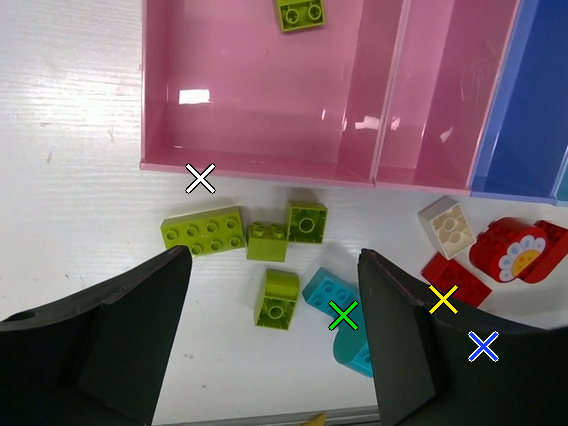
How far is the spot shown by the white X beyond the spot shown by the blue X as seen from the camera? 9.2 inches.
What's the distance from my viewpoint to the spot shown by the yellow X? 3.5 inches.
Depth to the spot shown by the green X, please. 12.3 inches.
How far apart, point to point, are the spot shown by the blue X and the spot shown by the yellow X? 1.5 inches.
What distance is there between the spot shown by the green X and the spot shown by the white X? 6.8 inches.
